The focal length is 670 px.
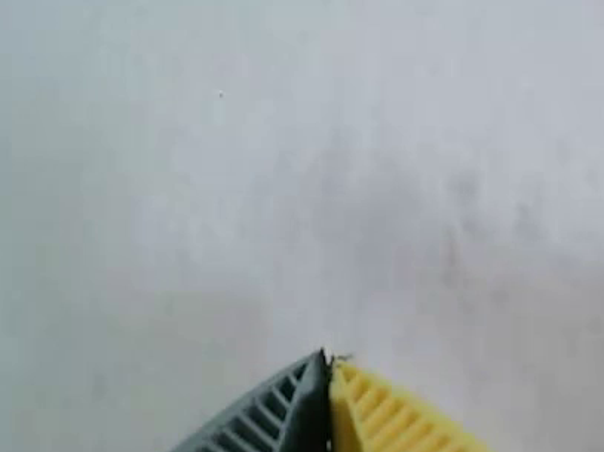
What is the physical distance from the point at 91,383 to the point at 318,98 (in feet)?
0.37

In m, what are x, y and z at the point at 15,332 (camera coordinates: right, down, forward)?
(-0.082, 0.031, 0.203)

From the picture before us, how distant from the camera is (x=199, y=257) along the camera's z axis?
20.5cm

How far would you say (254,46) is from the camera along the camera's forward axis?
238 mm

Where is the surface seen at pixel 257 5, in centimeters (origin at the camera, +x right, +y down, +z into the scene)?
(-1.6, -7.9, 24.5)

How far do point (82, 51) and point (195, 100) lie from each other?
0.05m

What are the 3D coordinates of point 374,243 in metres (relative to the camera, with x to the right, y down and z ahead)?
(0.022, 0.005, 0.198)

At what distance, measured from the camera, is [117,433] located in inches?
7.32

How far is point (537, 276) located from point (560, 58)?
3.08 inches

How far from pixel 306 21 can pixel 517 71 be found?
7.5 centimetres

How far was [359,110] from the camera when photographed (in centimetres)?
21.9

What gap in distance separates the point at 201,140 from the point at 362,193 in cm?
5.7

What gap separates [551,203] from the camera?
19.6 centimetres

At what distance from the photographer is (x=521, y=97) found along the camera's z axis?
0.698 feet

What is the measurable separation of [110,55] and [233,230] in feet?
0.28

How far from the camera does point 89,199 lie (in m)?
0.22

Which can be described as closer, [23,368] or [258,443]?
[258,443]

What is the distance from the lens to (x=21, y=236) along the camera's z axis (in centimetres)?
21.7

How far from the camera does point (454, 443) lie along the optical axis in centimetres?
10.3
